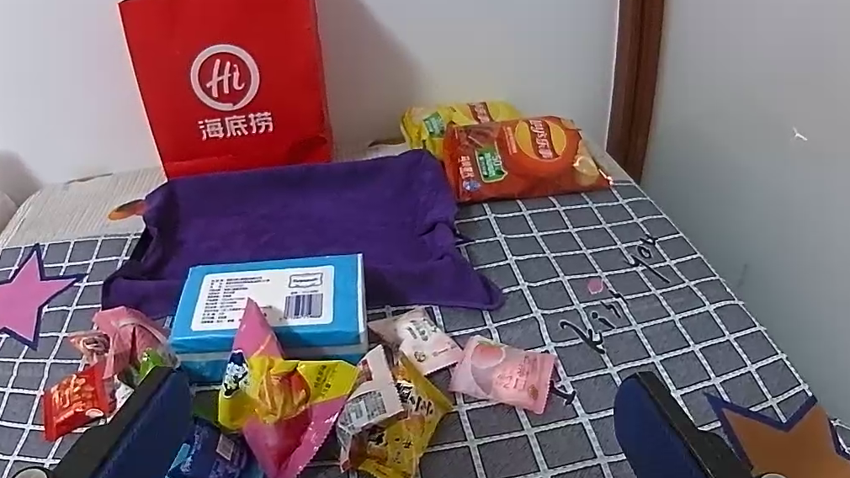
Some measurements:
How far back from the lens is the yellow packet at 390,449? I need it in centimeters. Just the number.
32.3
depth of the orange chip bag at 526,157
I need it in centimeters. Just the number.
59.3
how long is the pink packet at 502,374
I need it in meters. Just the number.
0.073
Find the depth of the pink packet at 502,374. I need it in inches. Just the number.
14.9
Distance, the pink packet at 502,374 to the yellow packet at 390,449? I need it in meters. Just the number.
0.108
